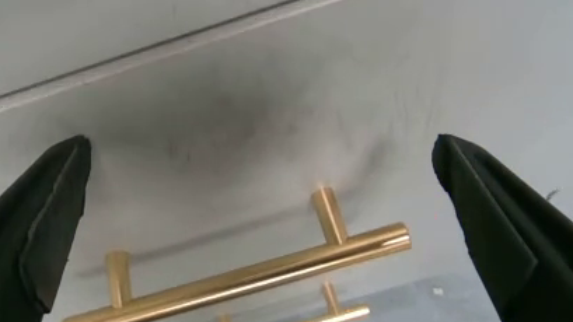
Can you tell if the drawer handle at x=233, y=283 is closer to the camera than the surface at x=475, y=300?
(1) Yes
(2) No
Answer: (1)
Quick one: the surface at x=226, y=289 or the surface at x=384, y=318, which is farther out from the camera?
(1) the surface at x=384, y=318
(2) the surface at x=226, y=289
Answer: (1)
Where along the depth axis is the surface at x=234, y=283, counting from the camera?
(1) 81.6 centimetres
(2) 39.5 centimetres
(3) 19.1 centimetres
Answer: (3)
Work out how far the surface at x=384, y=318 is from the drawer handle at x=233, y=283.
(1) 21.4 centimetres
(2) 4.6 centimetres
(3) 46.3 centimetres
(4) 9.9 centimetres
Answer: (3)
